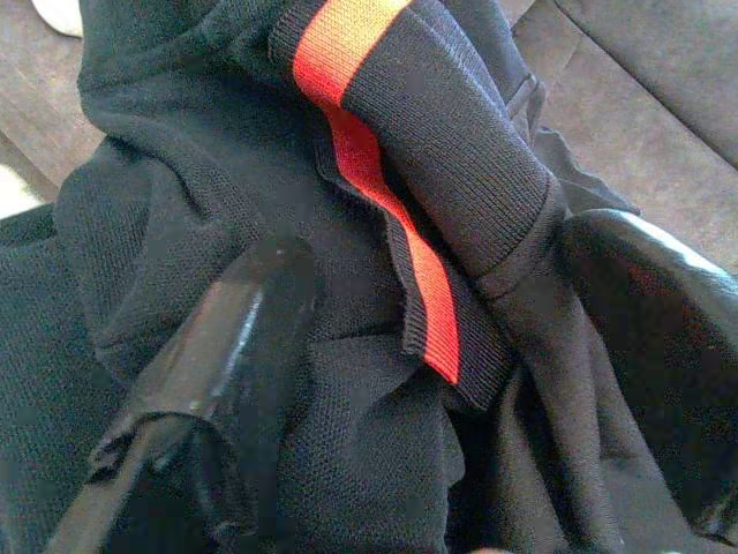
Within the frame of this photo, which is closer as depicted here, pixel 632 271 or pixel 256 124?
pixel 632 271

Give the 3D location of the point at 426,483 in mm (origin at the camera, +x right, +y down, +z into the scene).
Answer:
(11, 38, 86)

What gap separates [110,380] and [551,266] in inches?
3.65

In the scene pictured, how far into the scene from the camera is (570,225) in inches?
3.79

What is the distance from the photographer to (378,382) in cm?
8.9

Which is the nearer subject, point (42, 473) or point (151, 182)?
point (42, 473)

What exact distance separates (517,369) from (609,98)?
85.4 cm

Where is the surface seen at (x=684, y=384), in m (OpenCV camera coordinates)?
(0.045, 0.016, 0.066)

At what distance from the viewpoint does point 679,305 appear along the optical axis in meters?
0.067

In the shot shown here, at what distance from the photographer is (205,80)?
111 millimetres

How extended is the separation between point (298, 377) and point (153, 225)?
1.72 inches

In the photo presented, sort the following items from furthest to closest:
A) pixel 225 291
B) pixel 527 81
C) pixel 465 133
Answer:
pixel 527 81
pixel 465 133
pixel 225 291

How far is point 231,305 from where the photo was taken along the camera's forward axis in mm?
68

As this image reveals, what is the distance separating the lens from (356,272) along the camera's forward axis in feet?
0.337

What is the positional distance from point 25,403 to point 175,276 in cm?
3.3

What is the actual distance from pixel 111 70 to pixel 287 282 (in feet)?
0.286

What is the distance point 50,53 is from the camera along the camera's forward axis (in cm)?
56.5

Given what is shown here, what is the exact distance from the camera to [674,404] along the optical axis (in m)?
0.069

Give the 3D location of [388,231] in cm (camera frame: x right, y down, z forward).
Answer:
(0.4, -1.0, 10.1)

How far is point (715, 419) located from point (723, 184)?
93.6 centimetres

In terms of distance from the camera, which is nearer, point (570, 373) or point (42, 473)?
point (42, 473)

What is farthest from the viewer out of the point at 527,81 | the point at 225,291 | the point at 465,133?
the point at 527,81

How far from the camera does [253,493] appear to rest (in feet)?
0.212
